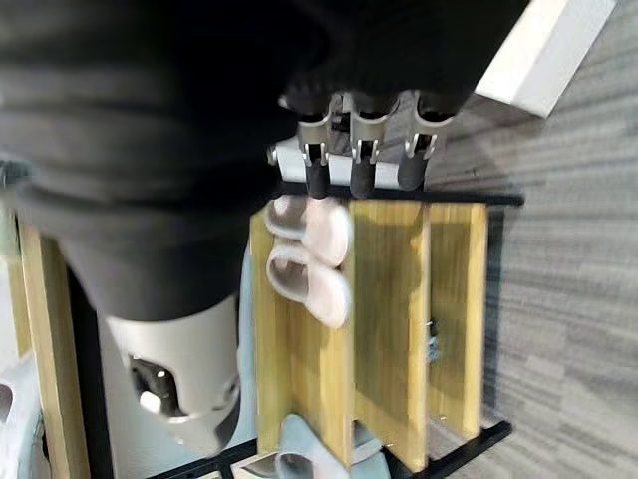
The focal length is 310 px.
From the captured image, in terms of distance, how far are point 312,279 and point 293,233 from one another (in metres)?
0.089

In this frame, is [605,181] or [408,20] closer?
[408,20]

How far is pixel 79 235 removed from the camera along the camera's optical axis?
0.047 metres

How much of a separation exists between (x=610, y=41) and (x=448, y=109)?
2.360 feet

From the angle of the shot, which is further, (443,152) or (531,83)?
(443,152)

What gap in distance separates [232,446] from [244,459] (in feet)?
0.132

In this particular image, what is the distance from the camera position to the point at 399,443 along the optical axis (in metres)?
0.645

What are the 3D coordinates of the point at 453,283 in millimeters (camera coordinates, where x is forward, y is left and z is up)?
(719, -338, -65)

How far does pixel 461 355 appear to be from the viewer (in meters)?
0.710

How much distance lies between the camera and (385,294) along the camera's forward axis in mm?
660

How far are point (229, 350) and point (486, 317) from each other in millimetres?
832

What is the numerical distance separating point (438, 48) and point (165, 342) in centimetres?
8.0

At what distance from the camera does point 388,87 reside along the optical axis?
74 mm

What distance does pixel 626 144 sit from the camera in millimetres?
518

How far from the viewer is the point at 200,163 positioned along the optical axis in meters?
0.048

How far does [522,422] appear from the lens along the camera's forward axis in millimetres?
690

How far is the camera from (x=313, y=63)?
0.059 m

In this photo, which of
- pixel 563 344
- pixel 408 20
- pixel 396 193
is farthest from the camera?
pixel 563 344

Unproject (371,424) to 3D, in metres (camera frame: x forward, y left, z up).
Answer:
(0.722, -0.149, -0.393)

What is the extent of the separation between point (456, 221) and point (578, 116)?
28.2 cm

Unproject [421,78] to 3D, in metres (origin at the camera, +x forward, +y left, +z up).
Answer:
(0.072, -0.026, 0.041)

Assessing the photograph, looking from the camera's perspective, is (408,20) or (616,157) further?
(616,157)

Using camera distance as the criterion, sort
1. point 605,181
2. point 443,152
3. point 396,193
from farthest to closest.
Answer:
point 443,152 → point 605,181 → point 396,193
